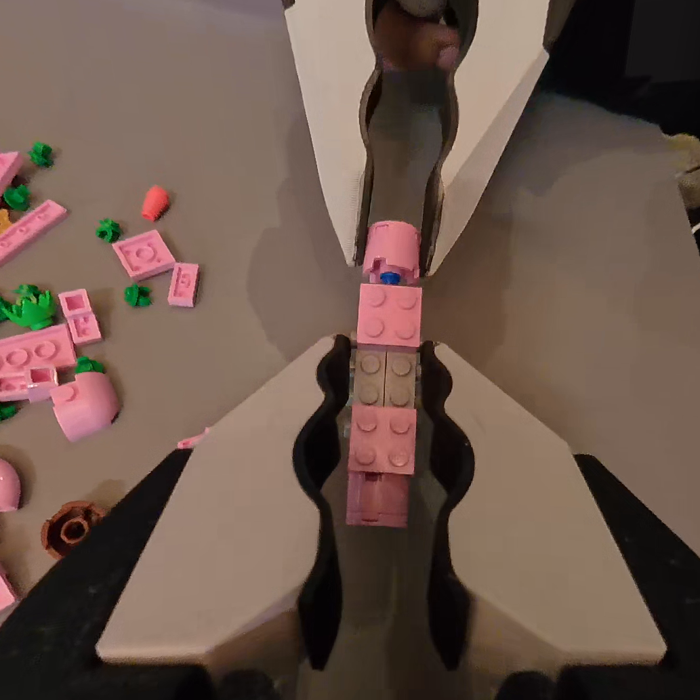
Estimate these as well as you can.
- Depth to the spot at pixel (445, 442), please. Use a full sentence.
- Seen from the camera, the spot at pixel (445, 442) lies at a depth of 104 mm.
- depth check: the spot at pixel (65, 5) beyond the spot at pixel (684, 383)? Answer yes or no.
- Yes
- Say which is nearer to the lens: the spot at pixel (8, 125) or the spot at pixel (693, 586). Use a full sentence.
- Of the spot at pixel (8, 125) and the spot at pixel (693, 586), the one in front from the camera's view is the spot at pixel (693, 586).
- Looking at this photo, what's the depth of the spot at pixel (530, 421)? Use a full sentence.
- The distance from the camera to the spot at pixel (530, 421) comes out to 99 mm.
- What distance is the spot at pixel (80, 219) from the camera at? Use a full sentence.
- Relative to the camera, the spot at pixel (80, 219) sits at a depth of 213 mm.
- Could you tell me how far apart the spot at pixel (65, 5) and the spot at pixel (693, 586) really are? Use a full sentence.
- The spot at pixel (65, 5) and the spot at pixel (693, 586) are 328 mm apart.
